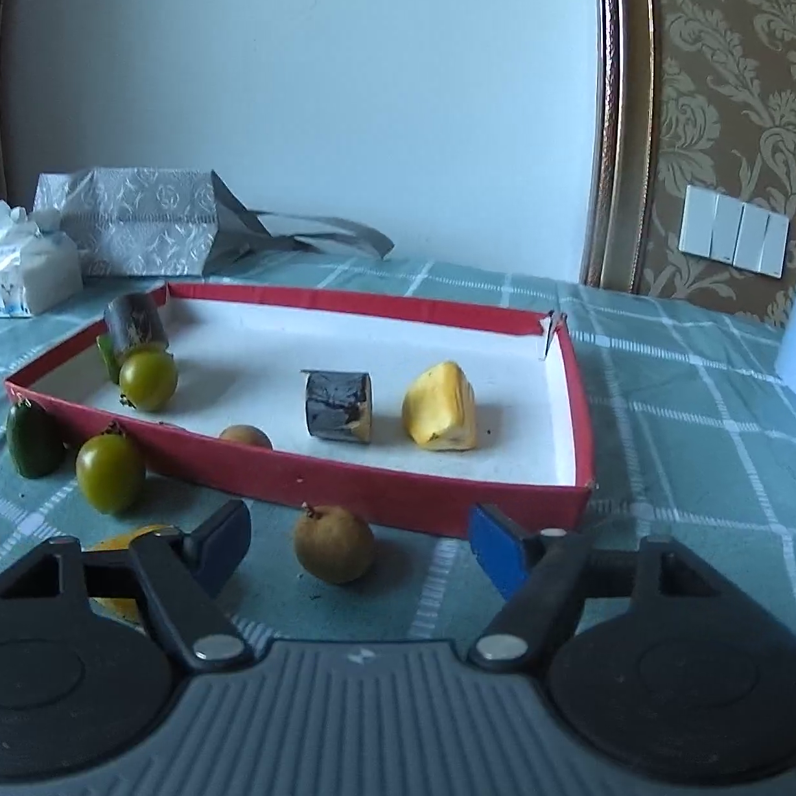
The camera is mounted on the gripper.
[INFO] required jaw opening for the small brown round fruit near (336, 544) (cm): 3.1
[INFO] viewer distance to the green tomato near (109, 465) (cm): 18.7
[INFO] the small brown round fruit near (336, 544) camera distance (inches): 6.4
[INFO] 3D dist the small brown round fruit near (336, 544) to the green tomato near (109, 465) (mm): 105
